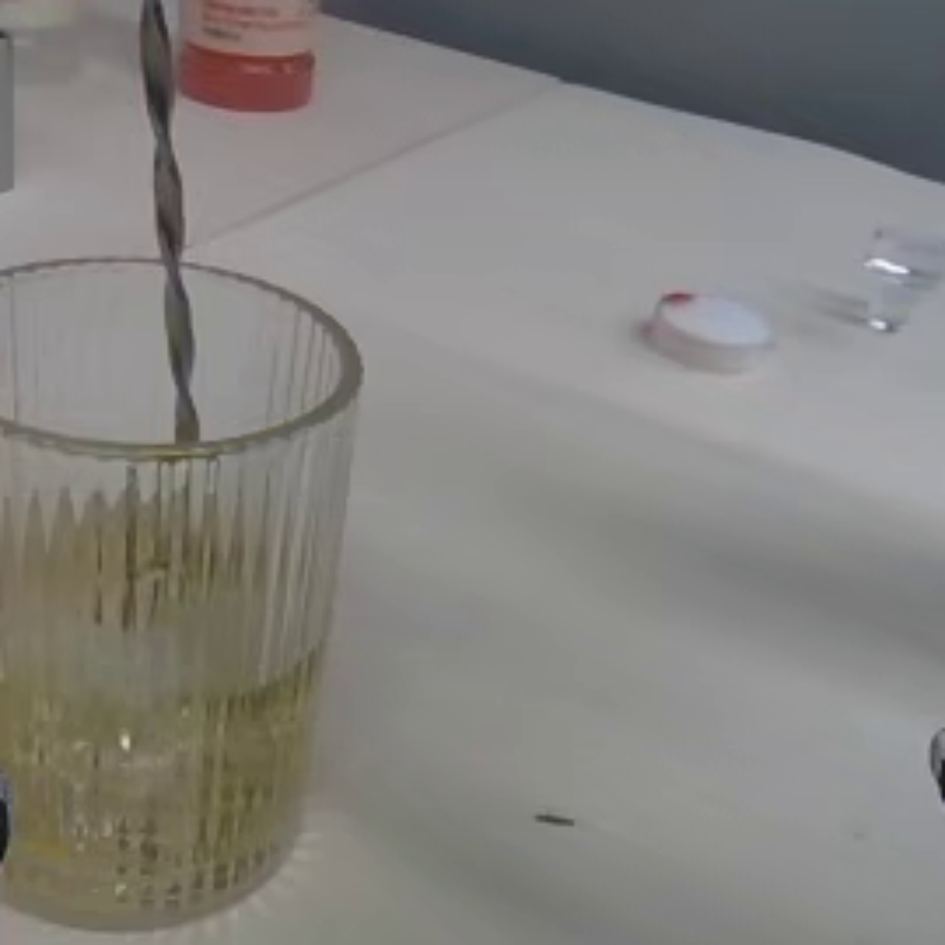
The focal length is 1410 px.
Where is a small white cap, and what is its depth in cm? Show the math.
Pixel: (708, 334)
Edge pixels: (646, 321), (769, 346)
Size in pixels = sqrt((769 - 646)^2 + (346 - 321)^2) = 126 px
Actual size ≈ 4.1 cm
Distance from the camera = focal length * actual size / size in pixels = 1410 * 4.1 / 126 = 45.9 cm
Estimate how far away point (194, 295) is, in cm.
23.6
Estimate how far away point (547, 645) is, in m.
0.322
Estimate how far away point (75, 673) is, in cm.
20.6
